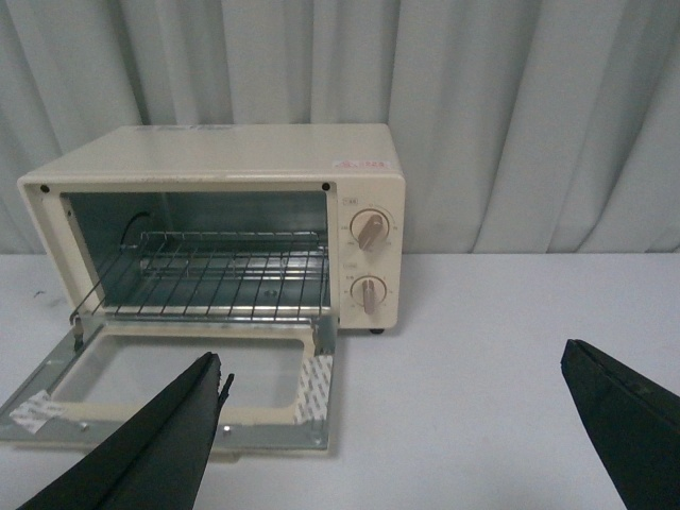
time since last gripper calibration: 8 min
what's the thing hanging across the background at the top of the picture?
It's a pale grey curtain.
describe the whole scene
A cream toaster oven sits on a white surface with its door folded down, showing a wire rack inside and two knobs on the right of its front. Pale grey curtains hang behind it. Two dark gripper fingers reach in from the bottom left and the right edge.
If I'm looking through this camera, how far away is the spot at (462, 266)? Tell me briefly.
About 0.644 m.
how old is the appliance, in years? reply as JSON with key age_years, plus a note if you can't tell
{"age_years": null, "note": "can't tell the age from a photo"}
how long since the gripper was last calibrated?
It was last calibrated 8 min ago.
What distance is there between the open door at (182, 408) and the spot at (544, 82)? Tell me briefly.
Around 0.554 m.
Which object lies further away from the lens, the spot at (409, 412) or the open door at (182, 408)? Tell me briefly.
The spot at (409, 412).
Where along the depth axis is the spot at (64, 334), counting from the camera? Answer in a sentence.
It's roughly 0.487 m from the lens.
